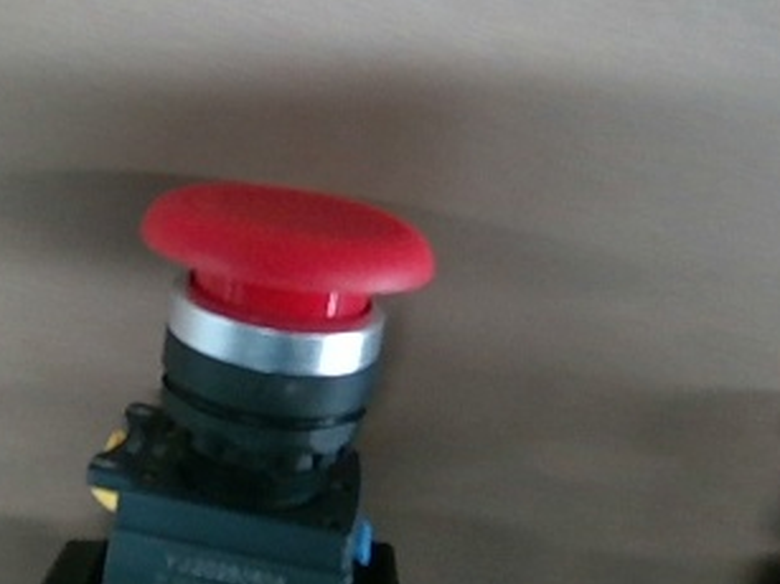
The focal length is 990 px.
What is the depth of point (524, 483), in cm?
16.4
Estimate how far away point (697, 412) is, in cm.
16.0
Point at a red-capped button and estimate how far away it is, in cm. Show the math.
Location: (280, 255)
Edge pixels: (143, 232), (426, 283)
Apparent size = √((426 − 143)² + (283 − 232)²) = 288 px
Real size ≈ 3.9 cm
Distance = focal length × real size / apparent size = 990 × 3.9 / 288 = 13.4 cm
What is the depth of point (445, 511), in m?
0.17
